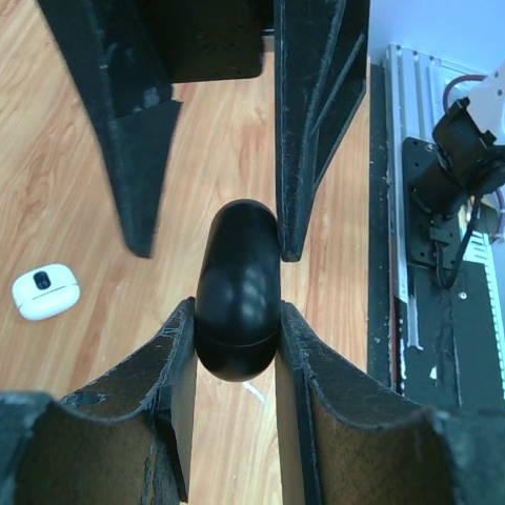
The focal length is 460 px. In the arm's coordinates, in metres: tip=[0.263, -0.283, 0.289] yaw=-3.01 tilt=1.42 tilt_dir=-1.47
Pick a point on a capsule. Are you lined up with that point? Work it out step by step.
Capsule: at (239, 283)
Spot straight below the gripper: (238, 310)
Error right in the image ~ -0.006 m
Error up in the image ~ -0.005 m (measured in the arm's xy plane; from this camera angle, the point appears above the landing spot)
Image right, in the arm's axes = (cos(yaw), sin(yaw)) = (cos(-3.01), sin(-3.01)) = (-0.991, -0.131)
Image up, in the arm's axes = (-sin(yaw), cos(yaw)) = (0.131, -0.991)
Move = error right * image right + error up * image up = -0.006 * (-0.991, -0.131) + (-0.005) * (0.131, -0.991) = (0.005, 0.006) m
Goal = tip + move = (0.263, -0.283) + (0.005, 0.006) = (0.268, -0.277) m
Distance to move = sqrt(0.005**2 + 0.006**2) = 0.008 m
Lined up (within 0.02 m)? 0.008 < 0.02, so yes
